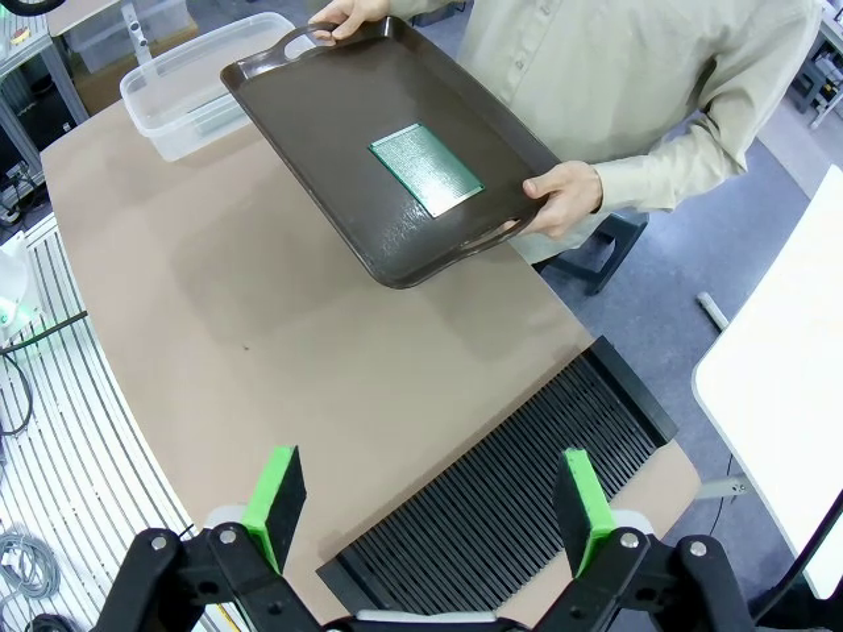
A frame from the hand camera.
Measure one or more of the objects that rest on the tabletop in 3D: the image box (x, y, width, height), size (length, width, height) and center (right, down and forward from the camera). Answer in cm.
1. black ribbed panel: [321, 340, 353, 274]; [47.0, 17.9, 4.7]; [11.9, 23.3, 55.2] cm

